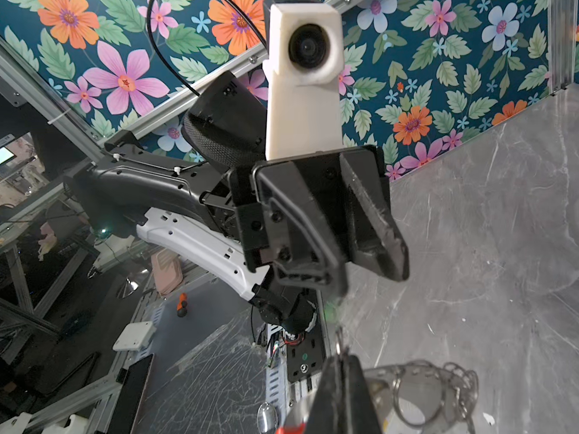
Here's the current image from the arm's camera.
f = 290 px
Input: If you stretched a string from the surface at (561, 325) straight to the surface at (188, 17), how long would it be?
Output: 77.0cm
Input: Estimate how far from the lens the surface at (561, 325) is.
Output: 33.0cm
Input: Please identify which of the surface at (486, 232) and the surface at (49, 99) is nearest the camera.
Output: The surface at (486, 232)
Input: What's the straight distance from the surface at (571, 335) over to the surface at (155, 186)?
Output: 53.2cm
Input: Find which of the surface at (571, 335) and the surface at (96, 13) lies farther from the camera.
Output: The surface at (96, 13)
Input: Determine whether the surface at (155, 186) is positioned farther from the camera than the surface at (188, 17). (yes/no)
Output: No
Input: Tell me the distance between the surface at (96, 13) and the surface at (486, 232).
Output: 79.0cm
